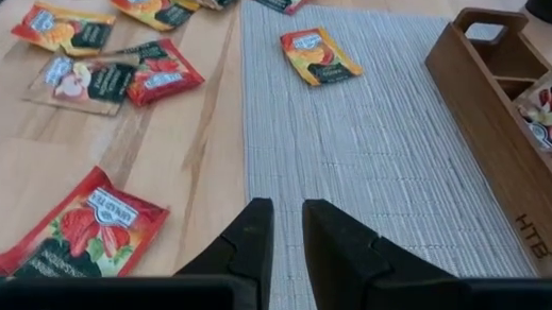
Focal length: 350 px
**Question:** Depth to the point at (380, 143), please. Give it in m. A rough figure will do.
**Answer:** Somewhere near 0.29 m.

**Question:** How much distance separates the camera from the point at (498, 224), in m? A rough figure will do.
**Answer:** I'd say 0.27 m.

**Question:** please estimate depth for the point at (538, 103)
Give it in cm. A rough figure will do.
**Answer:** Depth: 29 cm.

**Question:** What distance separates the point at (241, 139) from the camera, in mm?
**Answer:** 271 mm from the camera.

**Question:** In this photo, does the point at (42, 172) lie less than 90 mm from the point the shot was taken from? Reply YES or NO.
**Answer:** NO.

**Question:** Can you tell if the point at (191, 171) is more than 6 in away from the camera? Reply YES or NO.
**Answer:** YES.

